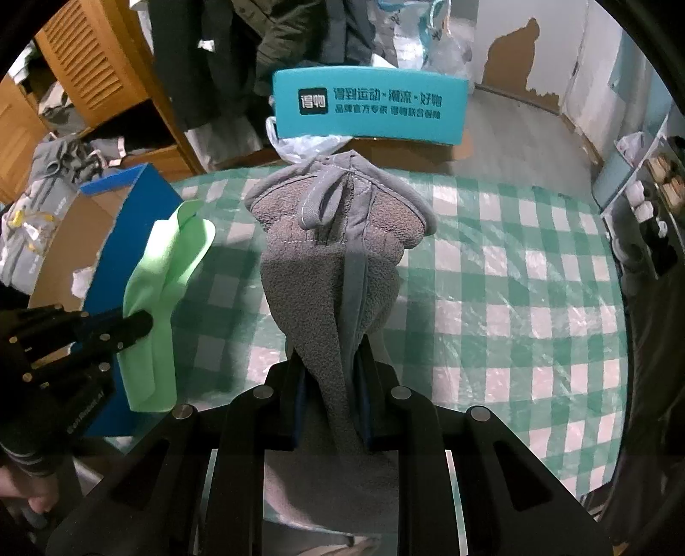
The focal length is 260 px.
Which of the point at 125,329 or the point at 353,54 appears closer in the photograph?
the point at 125,329

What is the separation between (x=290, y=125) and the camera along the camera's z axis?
16.69 inches

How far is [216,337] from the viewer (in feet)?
0.825

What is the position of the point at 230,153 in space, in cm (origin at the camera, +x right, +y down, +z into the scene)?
(-31.6, -38.8, 72.4)

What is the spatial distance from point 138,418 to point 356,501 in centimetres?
27.6

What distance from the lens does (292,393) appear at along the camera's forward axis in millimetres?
79

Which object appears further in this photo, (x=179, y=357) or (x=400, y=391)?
(x=179, y=357)

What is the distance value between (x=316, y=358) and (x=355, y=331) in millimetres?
18

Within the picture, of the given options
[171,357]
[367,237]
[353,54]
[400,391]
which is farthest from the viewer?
[353,54]

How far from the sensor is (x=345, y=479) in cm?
9.1

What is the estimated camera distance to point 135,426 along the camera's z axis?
20.9cm

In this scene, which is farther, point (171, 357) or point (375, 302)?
point (171, 357)

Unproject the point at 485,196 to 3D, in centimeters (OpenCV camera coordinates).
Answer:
(19.0, -9.8, 27.5)

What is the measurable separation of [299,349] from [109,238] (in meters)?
0.231

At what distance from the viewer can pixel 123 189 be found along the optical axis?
26.6cm

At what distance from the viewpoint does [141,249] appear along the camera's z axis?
0.234m

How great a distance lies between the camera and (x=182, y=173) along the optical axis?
0.784m

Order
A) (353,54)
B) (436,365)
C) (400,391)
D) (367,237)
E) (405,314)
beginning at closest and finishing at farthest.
(400,391) → (367,237) → (436,365) → (405,314) → (353,54)

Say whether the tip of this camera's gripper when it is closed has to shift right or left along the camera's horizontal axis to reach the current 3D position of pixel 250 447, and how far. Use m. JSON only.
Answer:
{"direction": "left", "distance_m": 0.021}

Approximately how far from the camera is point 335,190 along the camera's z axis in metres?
0.098

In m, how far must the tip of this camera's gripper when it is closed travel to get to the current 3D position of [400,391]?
0.058

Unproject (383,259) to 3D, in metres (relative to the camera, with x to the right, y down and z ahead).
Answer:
(0.020, -0.007, 0.099)

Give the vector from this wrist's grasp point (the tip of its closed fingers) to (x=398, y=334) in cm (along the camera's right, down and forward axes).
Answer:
(6.4, 2.0, 11.8)

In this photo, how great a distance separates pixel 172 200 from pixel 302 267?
27.2cm

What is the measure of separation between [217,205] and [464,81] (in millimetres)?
444

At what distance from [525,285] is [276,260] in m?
0.283

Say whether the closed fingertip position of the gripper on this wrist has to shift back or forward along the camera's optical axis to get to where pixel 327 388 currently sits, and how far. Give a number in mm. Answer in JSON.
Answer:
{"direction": "back", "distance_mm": 37}
